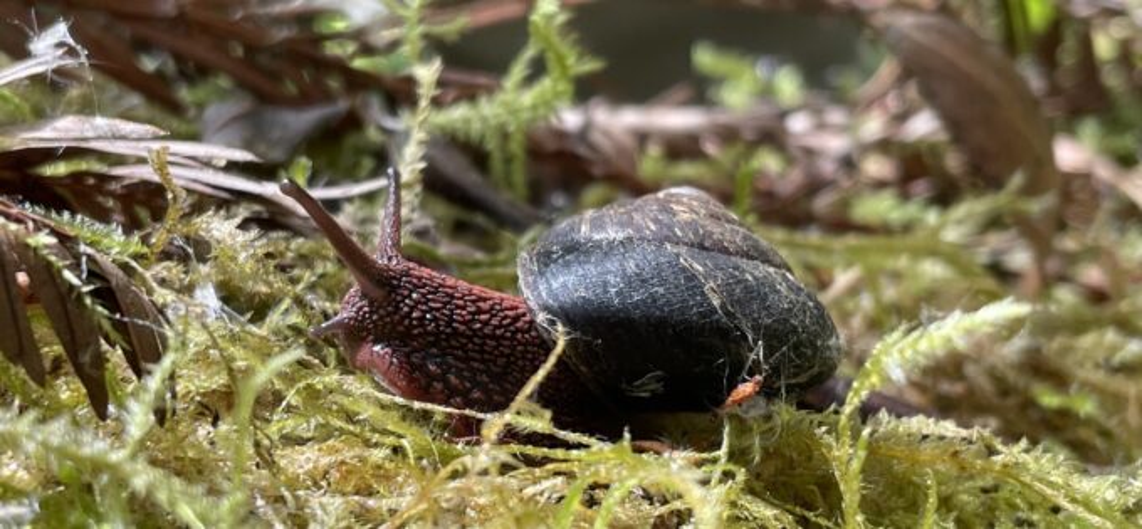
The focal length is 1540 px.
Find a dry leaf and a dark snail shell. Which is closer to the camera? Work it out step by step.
Dry leaf: pixel (974, 96), depth ~ 17.7 cm
Dark snail shell: pixel (677, 306), depth ~ 11.8 cm
Comparison: 11.8 < 17.7
Closer to the camera: dark snail shell
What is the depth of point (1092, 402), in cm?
15.3
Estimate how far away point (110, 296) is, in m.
0.110
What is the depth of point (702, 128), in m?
0.221
